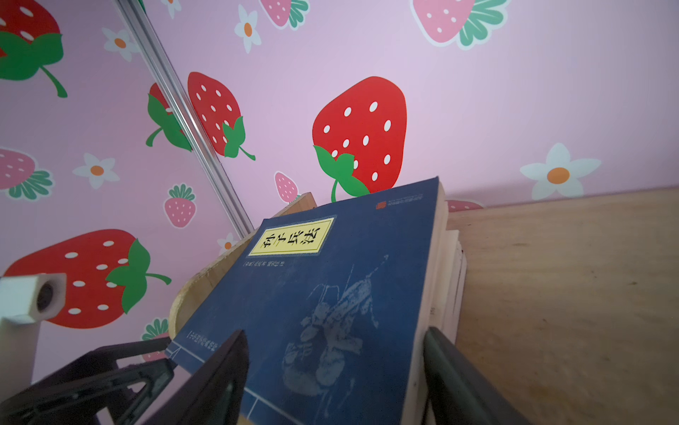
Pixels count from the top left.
the surface at (227, 185) distance from lens: 631 millimetres
Distance (the surface at (537, 359), the surface at (551, 188)): 248 millimetres
distance from camera to the surface at (591, 372): 93 millimetres
estimated depth of the surface at (551, 188): 274 millimetres
the surface at (605, 26) distance to camera: 204 millimetres
